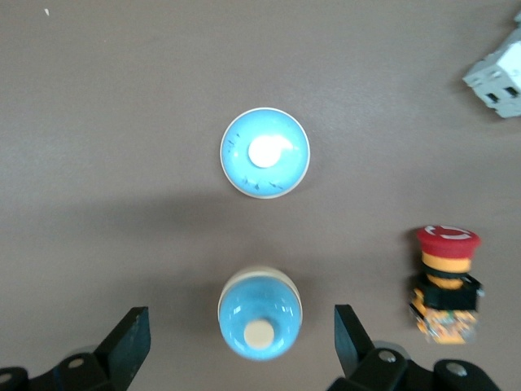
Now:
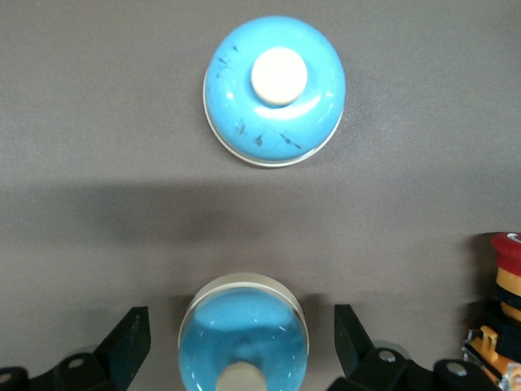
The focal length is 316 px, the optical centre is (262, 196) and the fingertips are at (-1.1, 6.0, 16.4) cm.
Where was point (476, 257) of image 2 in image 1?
[410, 243]
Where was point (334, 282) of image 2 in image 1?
[316, 268]
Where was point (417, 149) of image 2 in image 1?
[363, 177]
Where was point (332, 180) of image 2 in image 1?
[308, 202]
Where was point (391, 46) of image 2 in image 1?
[342, 112]
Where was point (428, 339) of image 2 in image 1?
[384, 302]
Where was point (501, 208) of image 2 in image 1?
[422, 210]
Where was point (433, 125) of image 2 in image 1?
[372, 160]
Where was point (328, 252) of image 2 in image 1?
[310, 248]
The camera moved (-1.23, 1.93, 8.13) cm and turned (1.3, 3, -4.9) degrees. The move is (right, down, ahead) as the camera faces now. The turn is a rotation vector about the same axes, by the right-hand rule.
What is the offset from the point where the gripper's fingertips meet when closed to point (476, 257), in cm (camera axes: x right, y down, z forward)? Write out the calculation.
In image 1: (410, 243)
Lens distortion: small
Without the rotation = (410, 243) rotated by (-1.3, -3, 4.9) degrees = (386, 261)
Shift in x = 386 - 476 = -90 px
Pixels from centre = 386 - 262 = 124 px
Depth = (focal length * move right - pixels from centre * move ahead) / shift = (316 * (-1.23) - 124 * 8.13) / (-90) = (-388.68 - 1008.12) / (-90) = -1396.8 / (-90) = 15.5 cm
Right of the camera = (x - centre x) * depth / focal length = (476 - 262) * 15.5 / 316 = 10.5 cm
Down from the camera = (y - centre y) * depth / focal length = (257 - 196) * 15.5 / 316 = 3.0 cm
Offset = (right, down, depth) - fingertips = (10.5, 3.0, 15.5) - (-1.1, 6.0, 16.4) = (11.6, -3.0, -0.9) cm
If I closed now, would that point be between the fingertips? no
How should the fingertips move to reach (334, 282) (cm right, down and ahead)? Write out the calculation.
In image 1: (316, 268)
Lens distortion: small
Without the rotation = (316, 268) rotated by (-1.3, -3, 4.9) degrees = (293, 279)
Shift in x = 293 - 334 = -41 px
Pixels from centre = 293 - 262 = 31 px
Depth = (focal length * move right - pixels from centre * move ahead) / shift = (316 * (-1.23) - 31 * 8.13) / (-41) = (-388.68 - 252.03) / (-41) = -640.71 / (-41) = 15.6 cm
Right of the camera = (x - centre x) * depth / focal length = (334 - 262) * 15.6 / 316 = 3.6 cm
Down from the camera = (y - centre y) * depth / focal length = (282 - 196) * 15.6 / 316 = 4.2 cm
Offset = (right, down, depth) - fingertips = (3.6, 4.2, 15.6) - (-1.1, 6.0, 16.4) = (4.7, -1.8, -0.8) cm
If I closed now, would that point be between the fingertips? maybe
